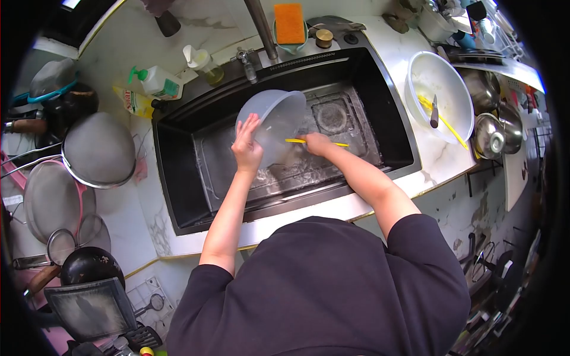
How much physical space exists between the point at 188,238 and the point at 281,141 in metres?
0.444

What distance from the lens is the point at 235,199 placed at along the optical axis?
0.380 metres

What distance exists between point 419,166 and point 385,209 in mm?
228

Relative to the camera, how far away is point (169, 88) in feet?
1.337

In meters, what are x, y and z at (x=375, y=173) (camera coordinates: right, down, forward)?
(0.198, -0.015, 0.336)

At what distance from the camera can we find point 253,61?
1.423ft

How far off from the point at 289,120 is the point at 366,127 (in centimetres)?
28.4

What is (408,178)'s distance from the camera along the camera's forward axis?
1.272 ft

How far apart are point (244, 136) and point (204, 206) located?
0.420 m

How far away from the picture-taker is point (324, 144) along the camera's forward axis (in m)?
0.471

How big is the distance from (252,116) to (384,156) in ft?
1.592

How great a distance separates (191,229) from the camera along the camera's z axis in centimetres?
48.9

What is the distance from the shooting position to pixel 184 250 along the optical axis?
49.8 centimetres

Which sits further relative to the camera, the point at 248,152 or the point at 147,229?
the point at 147,229

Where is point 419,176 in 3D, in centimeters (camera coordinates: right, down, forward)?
(37.7, -1.3, 38.2)

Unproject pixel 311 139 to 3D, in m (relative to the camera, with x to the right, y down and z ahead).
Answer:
(0.093, -0.117, 0.504)

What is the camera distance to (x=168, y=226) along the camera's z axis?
0.503m

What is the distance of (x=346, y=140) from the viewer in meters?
0.603

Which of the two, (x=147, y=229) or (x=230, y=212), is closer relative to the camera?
(x=230, y=212)

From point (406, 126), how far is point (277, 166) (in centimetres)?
45.0
